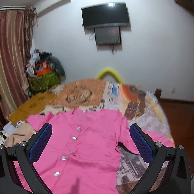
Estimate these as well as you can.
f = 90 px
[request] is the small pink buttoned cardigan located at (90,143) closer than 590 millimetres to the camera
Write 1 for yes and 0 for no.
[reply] 1
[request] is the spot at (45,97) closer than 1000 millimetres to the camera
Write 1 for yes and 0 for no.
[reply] 1
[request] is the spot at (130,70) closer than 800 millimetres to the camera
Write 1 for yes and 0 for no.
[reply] 0
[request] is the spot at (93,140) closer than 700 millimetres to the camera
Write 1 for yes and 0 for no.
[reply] 1
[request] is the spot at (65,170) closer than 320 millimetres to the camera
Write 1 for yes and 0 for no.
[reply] 1
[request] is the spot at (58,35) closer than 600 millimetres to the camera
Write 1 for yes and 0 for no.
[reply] 0
